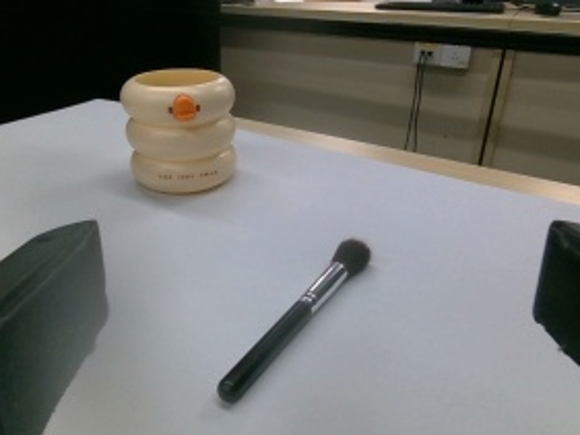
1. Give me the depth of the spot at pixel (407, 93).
approx. 151.0 centimeters
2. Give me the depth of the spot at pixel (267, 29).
approx. 129.2 centimeters
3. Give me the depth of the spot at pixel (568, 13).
approx. 139.1 centimeters
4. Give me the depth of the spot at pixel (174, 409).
approx. 21.3 centimeters
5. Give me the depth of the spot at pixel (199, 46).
approx. 147.0 centimeters
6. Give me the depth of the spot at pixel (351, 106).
approx. 162.9 centimeters
